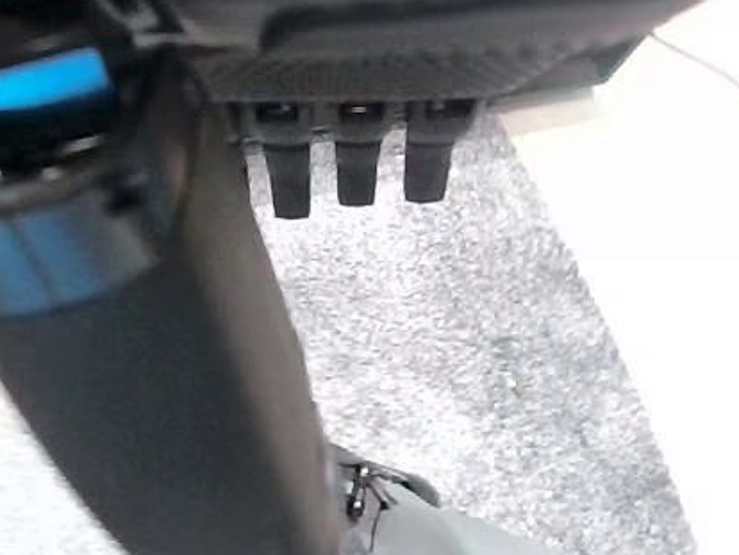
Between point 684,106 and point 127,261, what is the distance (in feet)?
2.866

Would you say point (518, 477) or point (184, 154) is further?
point (518, 477)

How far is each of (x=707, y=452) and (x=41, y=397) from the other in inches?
26.76

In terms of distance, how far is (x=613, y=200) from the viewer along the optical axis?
2.274 feet

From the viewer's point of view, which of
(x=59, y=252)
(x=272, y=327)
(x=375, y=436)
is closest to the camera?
(x=59, y=252)

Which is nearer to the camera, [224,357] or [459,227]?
[224,357]

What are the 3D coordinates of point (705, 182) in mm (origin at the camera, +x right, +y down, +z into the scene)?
(418, -121, 724)

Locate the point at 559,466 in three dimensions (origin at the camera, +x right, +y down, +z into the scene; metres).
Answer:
(0.183, 0.184, 0.565)

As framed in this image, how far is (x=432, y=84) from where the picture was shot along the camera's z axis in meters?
0.082

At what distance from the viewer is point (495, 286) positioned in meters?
0.622

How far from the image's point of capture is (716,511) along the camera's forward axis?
0.577 metres

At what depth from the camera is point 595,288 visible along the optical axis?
64.5cm

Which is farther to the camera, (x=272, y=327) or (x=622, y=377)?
(x=622, y=377)

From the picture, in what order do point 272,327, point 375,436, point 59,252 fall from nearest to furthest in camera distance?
point 59,252 → point 272,327 → point 375,436

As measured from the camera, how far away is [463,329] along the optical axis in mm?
597

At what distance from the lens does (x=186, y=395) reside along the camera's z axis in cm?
6.3

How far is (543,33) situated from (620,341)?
2.049 ft

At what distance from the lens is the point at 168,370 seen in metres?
0.060

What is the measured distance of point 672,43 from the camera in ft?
2.635

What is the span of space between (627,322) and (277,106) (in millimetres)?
621

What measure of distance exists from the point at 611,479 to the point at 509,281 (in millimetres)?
217

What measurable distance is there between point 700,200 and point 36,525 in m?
0.812

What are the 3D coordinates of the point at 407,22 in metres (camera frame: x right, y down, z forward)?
(0.004, -0.028, 0.058)
